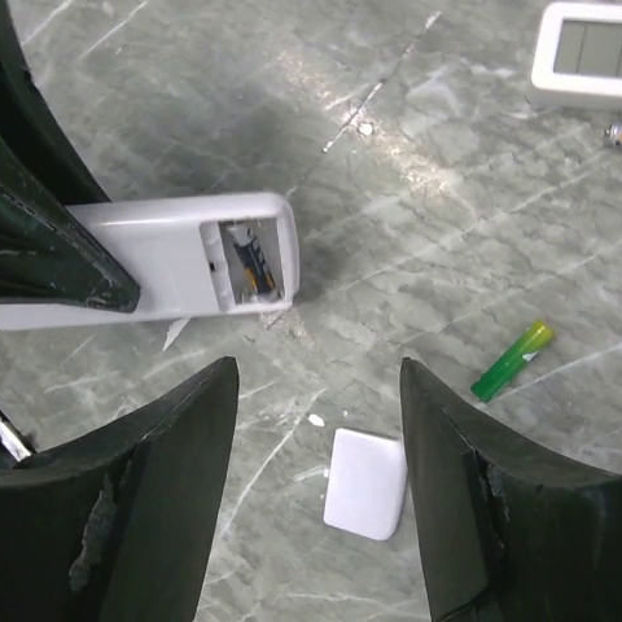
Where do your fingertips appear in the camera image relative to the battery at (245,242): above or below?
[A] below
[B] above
A
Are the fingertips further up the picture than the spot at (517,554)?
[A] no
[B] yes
B
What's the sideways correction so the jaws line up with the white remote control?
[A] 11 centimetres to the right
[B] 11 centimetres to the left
A
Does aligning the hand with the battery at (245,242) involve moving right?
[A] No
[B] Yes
A
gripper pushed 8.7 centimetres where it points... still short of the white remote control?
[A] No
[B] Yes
B
